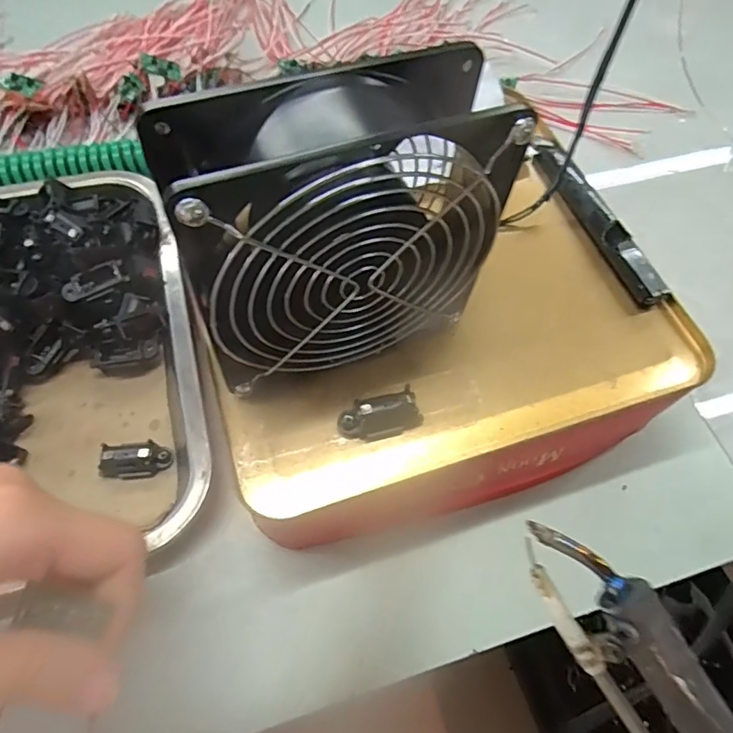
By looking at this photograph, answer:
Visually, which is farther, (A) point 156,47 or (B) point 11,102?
(A) point 156,47

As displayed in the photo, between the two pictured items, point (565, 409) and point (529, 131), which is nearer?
point (529, 131)

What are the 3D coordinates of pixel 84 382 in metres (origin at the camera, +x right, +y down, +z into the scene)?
(-0.165, 0.010, 0.307)

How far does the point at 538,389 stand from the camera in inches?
9.96

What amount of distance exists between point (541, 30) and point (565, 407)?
1.422 feet

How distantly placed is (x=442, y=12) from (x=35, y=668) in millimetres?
587

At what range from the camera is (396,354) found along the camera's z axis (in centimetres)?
25.8

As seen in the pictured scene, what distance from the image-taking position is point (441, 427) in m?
0.238

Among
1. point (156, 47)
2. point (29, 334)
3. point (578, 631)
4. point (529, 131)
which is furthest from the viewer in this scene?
point (156, 47)

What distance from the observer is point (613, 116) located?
0.458 meters

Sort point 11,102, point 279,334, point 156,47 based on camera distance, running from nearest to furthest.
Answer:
point 279,334 < point 11,102 < point 156,47

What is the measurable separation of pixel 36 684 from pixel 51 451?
15.8cm

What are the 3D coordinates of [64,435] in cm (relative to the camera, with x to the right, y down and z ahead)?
(-16.7, 3.8, 28.9)

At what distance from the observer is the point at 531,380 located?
25.5 cm

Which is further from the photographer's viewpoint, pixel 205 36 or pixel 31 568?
pixel 205 36

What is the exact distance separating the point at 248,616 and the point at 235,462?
0.093m

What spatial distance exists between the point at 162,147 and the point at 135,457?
0.173 meters

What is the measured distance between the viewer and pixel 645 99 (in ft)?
1.494

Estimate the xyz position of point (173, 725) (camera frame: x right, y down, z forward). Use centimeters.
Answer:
(-9.0, 16.7, 24.4)

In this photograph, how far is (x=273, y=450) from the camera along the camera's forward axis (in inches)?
9.07

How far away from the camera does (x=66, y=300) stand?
306mm

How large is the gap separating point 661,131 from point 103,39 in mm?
487

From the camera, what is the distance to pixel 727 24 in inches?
20.10
